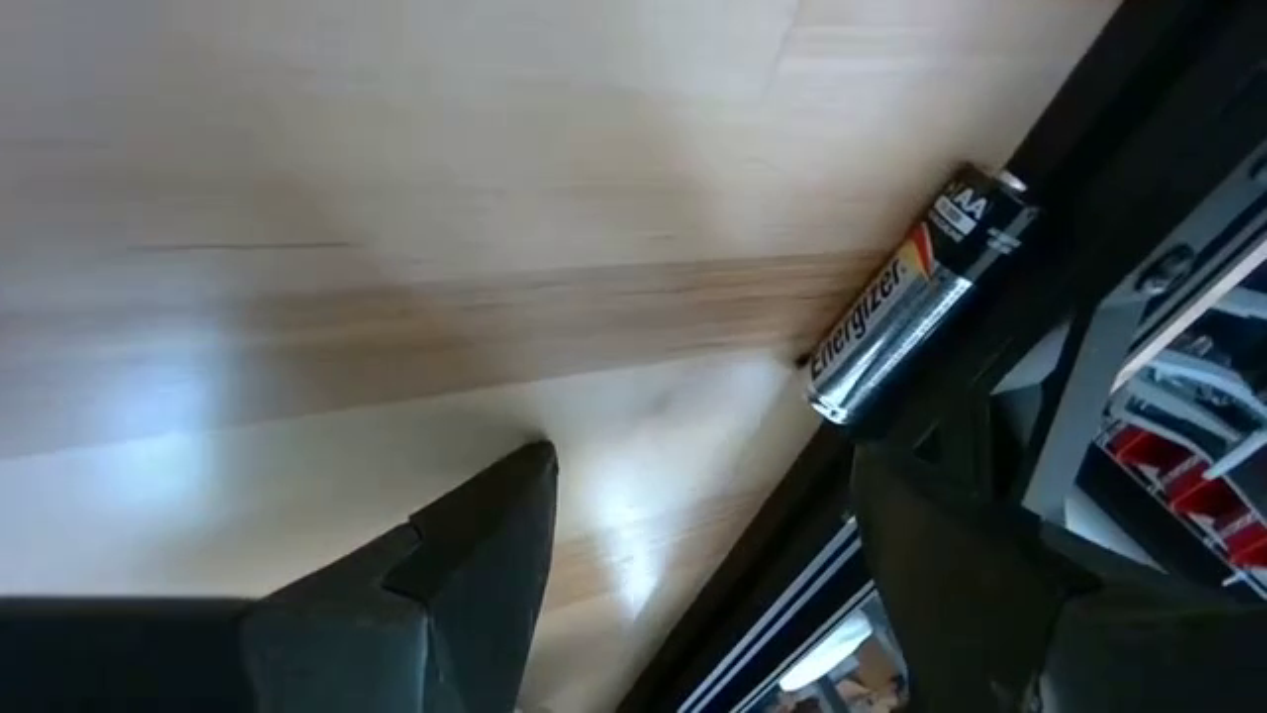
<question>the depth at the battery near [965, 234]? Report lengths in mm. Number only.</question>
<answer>102</answer>
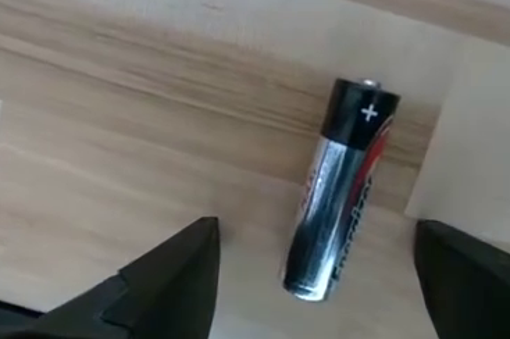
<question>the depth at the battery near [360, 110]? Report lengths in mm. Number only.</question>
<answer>92</answer>
